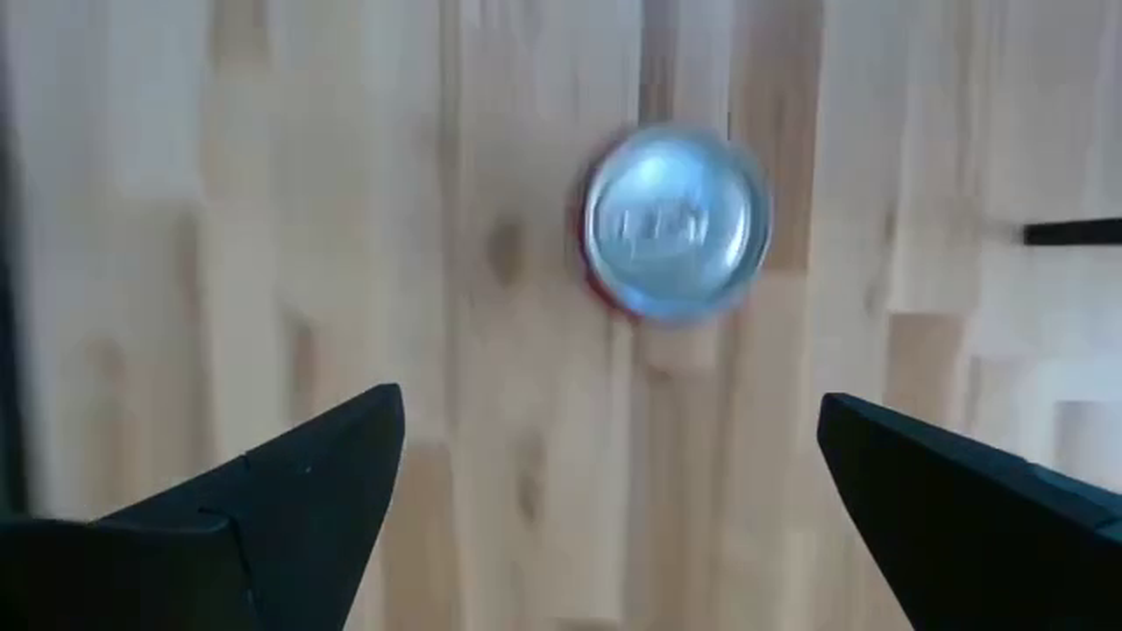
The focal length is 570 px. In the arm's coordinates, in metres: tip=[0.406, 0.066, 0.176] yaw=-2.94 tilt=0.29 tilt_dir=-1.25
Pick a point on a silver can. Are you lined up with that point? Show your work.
Silver can: at (675, 226)
Going straight down, the gripper lands at: (602, 326)
Error right in the picture ≈ 0.037 m
Error up in the picture ≈ 0.050 m
Picture right, in the arm's axes = (cos(yaw), sin(yaw)) = (cos(-2.94), sin(-2.94)) = (-0.980, -0.200)
Picture up, in the arm's axes = (-sin(yaw), cos(yaw)) = (0.200, -0.980)
Move = error right * picture right + error up * picture up = 0.037 * (-0.980, -0.200) + 0.050 * (0.200, -0.980) = (-0.026, -0.056) m
Target = tip + move = (0.406, 0.066) + (-0.026, -0.056) = (0.380, 0.010) m
Length of the move = sqrt((-0.026)^2 + (-0.056)^2) = 0.062 m
Lined up (within 0.02 m)? 0.062 >= 0.02, so no
